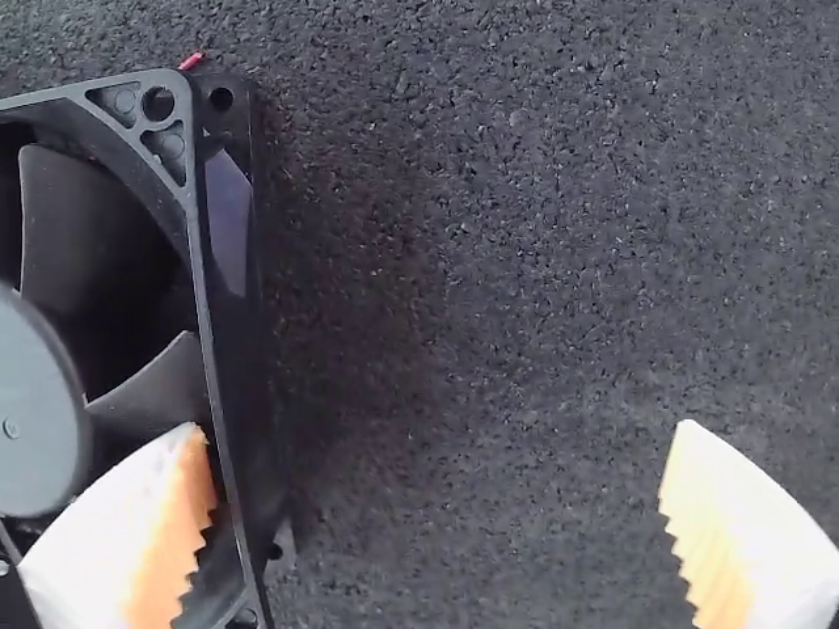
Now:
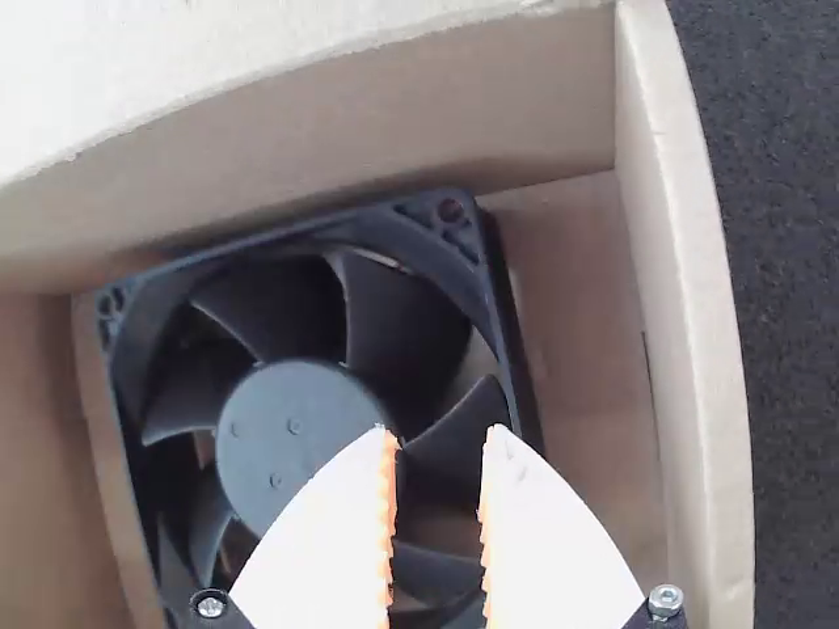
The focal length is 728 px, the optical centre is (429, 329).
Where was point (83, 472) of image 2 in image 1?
out of view
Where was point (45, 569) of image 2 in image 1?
out of view
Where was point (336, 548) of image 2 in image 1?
out of view
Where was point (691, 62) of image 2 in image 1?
out of view
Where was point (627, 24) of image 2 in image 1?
out of view
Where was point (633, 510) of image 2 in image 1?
out of view
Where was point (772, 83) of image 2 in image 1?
out of view
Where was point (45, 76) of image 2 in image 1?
out of view
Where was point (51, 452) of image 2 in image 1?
out of view
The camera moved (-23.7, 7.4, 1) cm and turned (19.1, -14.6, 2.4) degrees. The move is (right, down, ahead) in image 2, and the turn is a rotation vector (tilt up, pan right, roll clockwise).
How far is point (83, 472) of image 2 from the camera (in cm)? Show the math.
In image 1: out of view, so can't triangulate
Estimated depth ~ 19.1 cm
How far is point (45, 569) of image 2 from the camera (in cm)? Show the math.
In image 1: out of view, so can't triangulate
Estimated depth ~ 16.5 cm
